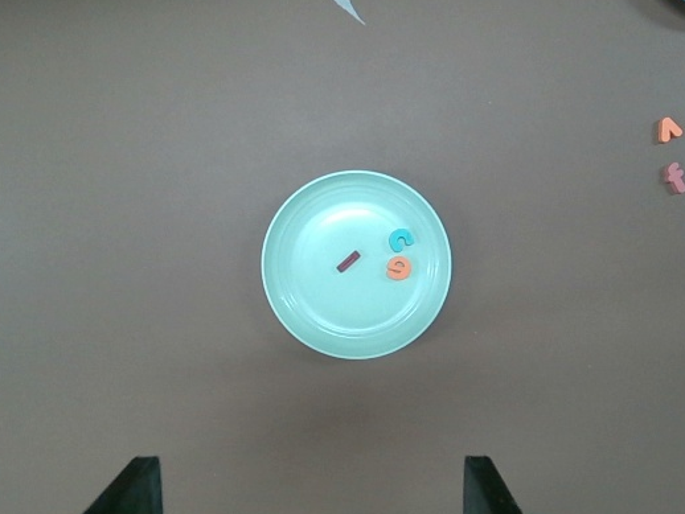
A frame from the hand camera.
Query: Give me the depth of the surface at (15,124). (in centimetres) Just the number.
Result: 54.9
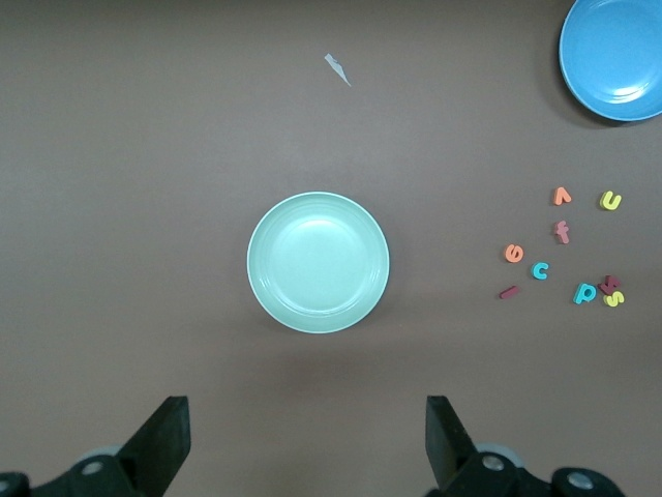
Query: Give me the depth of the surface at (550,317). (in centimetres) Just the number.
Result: 59.2
